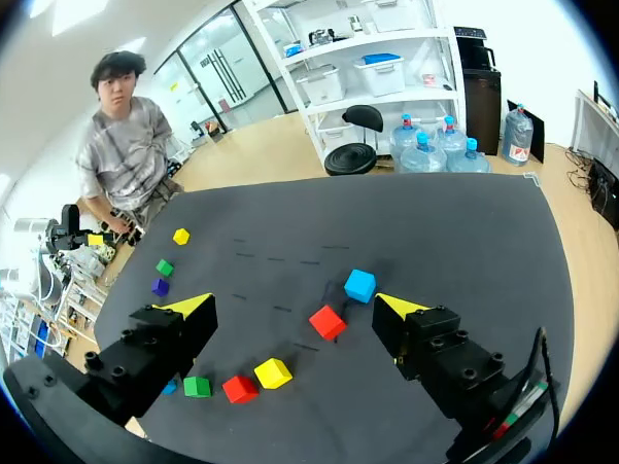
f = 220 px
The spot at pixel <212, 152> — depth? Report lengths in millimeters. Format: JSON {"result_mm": 3416}
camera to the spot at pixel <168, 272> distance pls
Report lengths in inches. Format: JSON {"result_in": 17.9}
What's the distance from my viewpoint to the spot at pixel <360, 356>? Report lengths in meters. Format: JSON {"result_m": 0.228}
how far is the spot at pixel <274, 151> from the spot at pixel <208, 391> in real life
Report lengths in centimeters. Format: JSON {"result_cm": 250.4}
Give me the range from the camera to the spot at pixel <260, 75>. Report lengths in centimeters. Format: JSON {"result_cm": 276.3}
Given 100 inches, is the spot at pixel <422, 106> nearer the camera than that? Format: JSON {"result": true}
